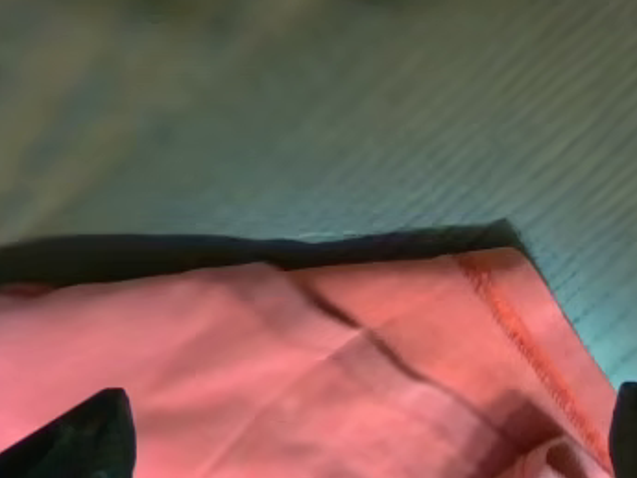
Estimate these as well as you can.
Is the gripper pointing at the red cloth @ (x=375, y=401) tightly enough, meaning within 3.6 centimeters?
nope
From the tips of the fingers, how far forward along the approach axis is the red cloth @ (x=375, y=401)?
8.4 centimeters
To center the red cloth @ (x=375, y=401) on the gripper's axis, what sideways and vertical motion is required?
right 0.2 centimeters and down 6.8 centimeters
